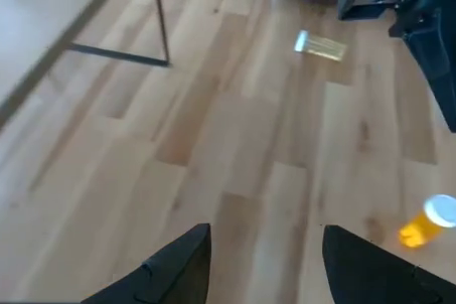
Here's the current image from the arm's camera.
The fingertips will meet the yellowish bottle after a gripper-frame move of 0.096 m to the right, 0.081 m up and 0.378 m forward.
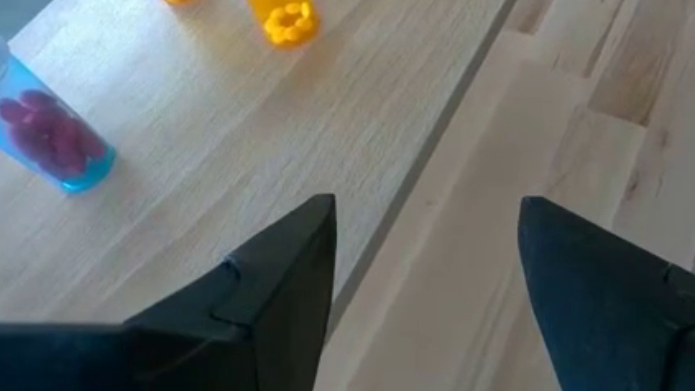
The fingertips will meet the blue bottle at pixel (7, 110) after a gripper-frame move of 0.120 m to the left, 0.009 m up and 0.047 m forward.
